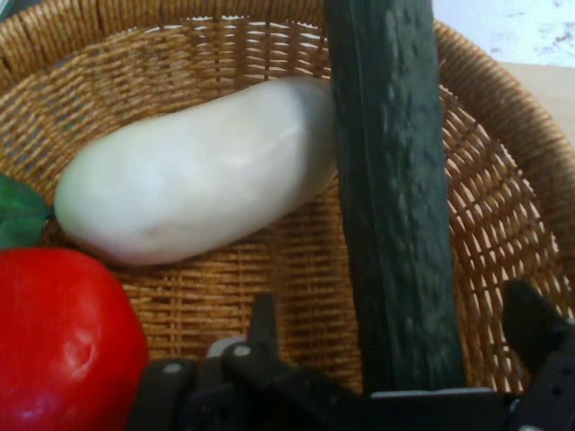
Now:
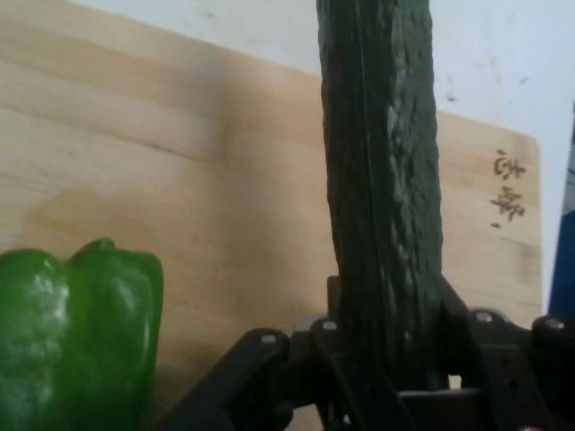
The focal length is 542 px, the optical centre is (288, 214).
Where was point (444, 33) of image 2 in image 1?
out of view
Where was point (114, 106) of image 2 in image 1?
out of view
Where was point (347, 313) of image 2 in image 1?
moved
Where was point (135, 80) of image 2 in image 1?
out of view
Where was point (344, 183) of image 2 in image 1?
moved
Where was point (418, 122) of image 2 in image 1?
moved
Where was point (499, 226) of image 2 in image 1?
out of view
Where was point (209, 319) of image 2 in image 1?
out of view
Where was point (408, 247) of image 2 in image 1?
moved
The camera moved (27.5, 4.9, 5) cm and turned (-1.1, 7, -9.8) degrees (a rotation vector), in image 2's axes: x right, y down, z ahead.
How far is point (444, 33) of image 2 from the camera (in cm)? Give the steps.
In image 1: out of view, so can't triangulate
Depth ≈ 34.5 cm
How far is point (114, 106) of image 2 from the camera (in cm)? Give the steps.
In image 1: out of view, so can't triangulate
Depth ≈ 26.4 cm
